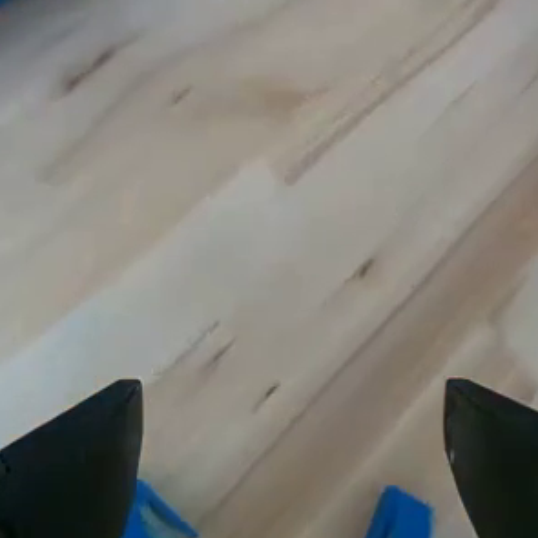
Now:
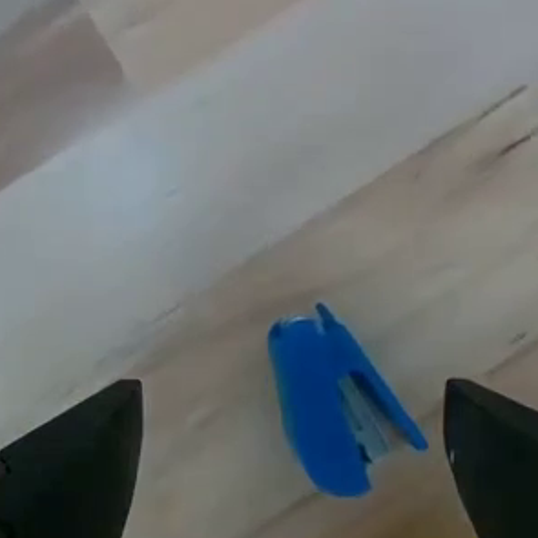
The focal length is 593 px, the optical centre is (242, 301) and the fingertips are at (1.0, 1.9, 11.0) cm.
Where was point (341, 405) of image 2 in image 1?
[144, 525]
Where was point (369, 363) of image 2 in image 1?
[158, 497]
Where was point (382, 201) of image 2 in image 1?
[153, 398]
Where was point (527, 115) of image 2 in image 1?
[225, 335]
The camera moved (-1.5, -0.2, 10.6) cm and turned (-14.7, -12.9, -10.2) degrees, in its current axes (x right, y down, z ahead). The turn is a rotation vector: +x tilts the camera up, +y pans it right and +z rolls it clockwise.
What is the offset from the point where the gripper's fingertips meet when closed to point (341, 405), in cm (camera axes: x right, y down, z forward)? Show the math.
Same point in image 1: (144, 525)
Lens distortion: small
Corrected for the turn = (144, 525) rotated by (14.7, 12.9, 10.2) degrees = (258, 354)
Parallax in x = 258 - 341 = -83 px
Pixels from centre = 258 - 242 = 16 px
Depth = (focal length · move right - pixels from centre · move ahead) / parallax = (593 · (-1.5) - 16 · 10.6) / (-83) = (-889.5 - 169.6) / (-83) = -1059.1 / (-83) = 12.8 cm
Right of the camera = (x - centre x) · depth / focal length = (341 - 242) · 12.8 / 593 = 2.1 cm
Down from the camera = (y - centre y) · depth / focal length = (405 - 301) · 12.8 / 593 = 2.2 cm
From the fingertips = (right, down, depth) - fingertips = (2.1, 2.2, 12.8) - (1.0, 1.9, 11.0) = (1.1, 0.3, 1.8) cm
Between the fingers? no
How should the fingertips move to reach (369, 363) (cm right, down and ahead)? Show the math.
Same point in image 1: (158, 497)
Lens distortion: small
Corrected for the turn = (158, 497) rotated by (14.7, 12.9, 10.2) degrees = (275, 332)
Parallax in x = 275 - 369 = -94 px
Pixels from centre = 275 - 242 = 33 px
Depth = (focal length · move right - pixels from centre · move ahead) / parallax = (593 · (-1.5) - 33 · 10.6) / (-94) = (-889.5 - 349.8) / (-94) = -1239.3 / (-94) = 13.2 cm
Right of the camera = (x - centre x) · depth / focal length = (369 - 242) · 13.2 / 593 = 2.8 cm
Down from the camera = (y - centre y) · depth / focal length = (363 - 301) · 13.2 / 593 = 1.4 cm
From the fingertips = (right, down, depth) - fingertips = (2.8, 1.4, 13.2) - (1.0, 1.9, 11.0) = (1.8, -0.5, 2.2) cm
Between the fingers? no
